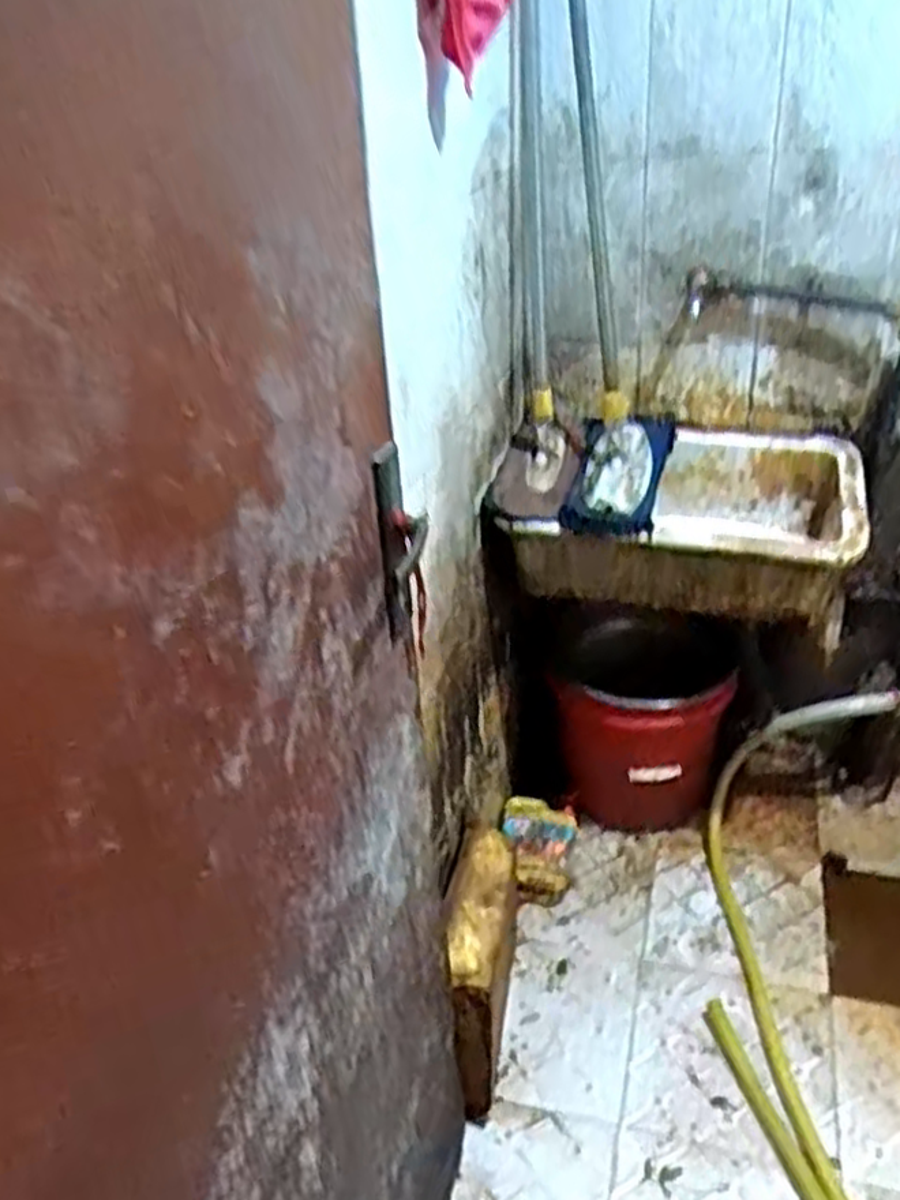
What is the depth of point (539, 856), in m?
1.786
